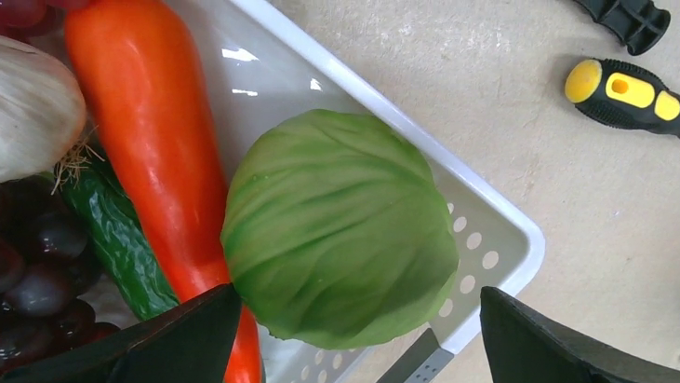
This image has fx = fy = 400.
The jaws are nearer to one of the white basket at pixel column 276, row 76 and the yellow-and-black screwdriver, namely the white basket.
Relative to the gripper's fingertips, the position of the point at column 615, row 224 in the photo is higher.
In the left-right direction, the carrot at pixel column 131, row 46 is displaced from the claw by 7 centimeters left.
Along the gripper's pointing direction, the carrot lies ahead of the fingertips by 5 centimeters.
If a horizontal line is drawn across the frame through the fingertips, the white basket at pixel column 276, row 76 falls above it.
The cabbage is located 3 centimeters from the end effector's fingertips.
